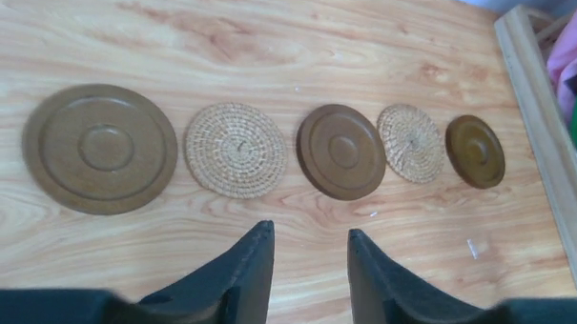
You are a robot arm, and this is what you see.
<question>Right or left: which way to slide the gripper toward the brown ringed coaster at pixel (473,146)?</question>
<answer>right</answer>
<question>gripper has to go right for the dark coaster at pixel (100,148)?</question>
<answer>no</answer>
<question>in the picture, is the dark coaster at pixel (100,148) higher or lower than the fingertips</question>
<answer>higher</answer>
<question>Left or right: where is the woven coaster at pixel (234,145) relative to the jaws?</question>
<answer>left</answer>
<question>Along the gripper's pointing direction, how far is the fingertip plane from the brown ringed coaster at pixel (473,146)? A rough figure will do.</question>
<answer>0.30 meters</answer>
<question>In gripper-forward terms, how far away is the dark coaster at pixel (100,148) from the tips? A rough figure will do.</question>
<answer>0.13 meters</answer>
